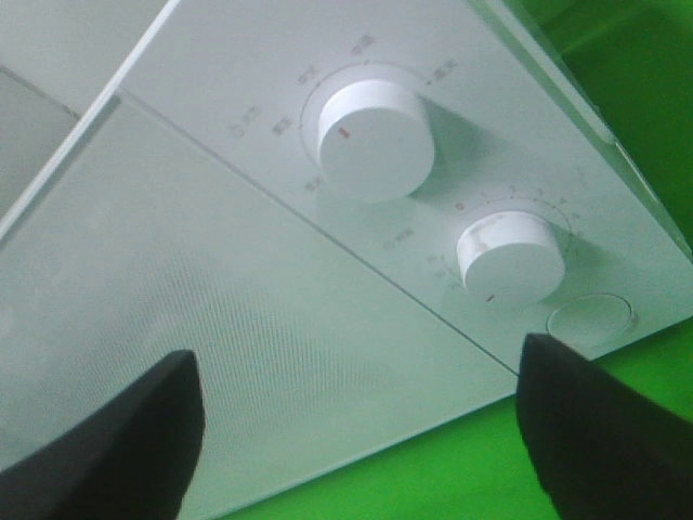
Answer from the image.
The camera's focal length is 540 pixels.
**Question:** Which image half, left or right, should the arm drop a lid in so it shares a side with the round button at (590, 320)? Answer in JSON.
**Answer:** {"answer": "right"}

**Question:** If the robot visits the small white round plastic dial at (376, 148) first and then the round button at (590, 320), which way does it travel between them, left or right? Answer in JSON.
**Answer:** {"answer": "right"}

